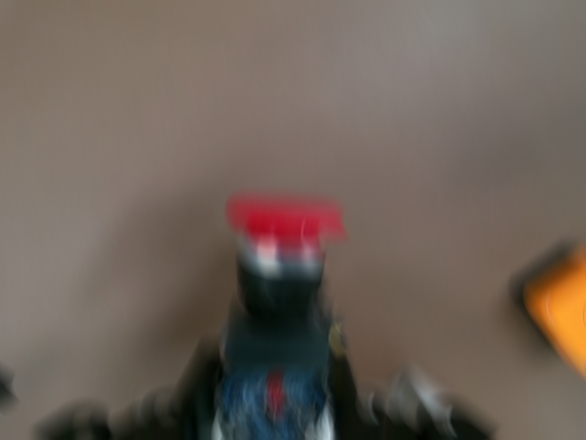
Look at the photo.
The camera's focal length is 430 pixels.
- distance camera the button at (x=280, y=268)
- around 13.2 cm
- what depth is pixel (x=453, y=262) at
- around 44.3 cm
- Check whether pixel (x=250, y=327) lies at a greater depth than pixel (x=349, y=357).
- nope
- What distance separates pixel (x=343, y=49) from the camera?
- around 41.6 cm
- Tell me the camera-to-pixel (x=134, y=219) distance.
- around 44.3 cm
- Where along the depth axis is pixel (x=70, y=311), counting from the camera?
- around 45.8 cm
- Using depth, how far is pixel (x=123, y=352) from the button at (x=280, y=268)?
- around 39.6 cm
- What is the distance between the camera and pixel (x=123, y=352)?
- around 46.3 cm
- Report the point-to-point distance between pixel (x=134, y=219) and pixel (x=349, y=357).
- around 26.6 cm
